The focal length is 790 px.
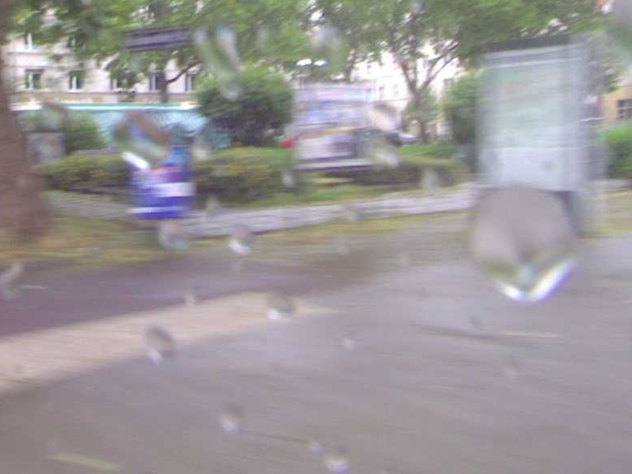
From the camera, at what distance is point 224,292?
7.14 m

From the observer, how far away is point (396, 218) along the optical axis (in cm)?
1272

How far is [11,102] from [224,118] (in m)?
19.1

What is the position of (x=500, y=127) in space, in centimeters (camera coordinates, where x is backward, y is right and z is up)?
(-1087, 235, 140)

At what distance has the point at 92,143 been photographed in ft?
85.8

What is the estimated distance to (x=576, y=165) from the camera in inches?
401

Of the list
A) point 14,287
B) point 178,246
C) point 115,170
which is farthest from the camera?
point 115,170

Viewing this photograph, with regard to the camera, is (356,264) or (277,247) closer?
(356,264)

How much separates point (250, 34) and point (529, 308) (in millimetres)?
37310

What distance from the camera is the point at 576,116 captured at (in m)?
10.1

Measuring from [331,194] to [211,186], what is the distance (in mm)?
2602

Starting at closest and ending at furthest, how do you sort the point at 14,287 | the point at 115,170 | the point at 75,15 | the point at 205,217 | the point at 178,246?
the point at 14,287 → the point at 178,246 → the point at 205,217 → the point at 75,15 → the point at 115,170

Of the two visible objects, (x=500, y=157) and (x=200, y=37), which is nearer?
(x=500, y=157)

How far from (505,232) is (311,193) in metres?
4.94

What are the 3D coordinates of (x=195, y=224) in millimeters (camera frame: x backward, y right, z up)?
(-11375, -1740, 167)

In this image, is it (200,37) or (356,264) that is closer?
(356,264)

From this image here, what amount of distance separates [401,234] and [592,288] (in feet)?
12.1

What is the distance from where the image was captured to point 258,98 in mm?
28466

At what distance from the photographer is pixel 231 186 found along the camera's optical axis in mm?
13972

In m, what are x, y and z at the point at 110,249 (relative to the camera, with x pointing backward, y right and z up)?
(-9.61, -2.53, -0.16)

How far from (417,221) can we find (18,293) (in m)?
7.08

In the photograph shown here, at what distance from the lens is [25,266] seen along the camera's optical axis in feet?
28.4

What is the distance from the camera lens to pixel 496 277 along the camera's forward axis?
7.93 meters
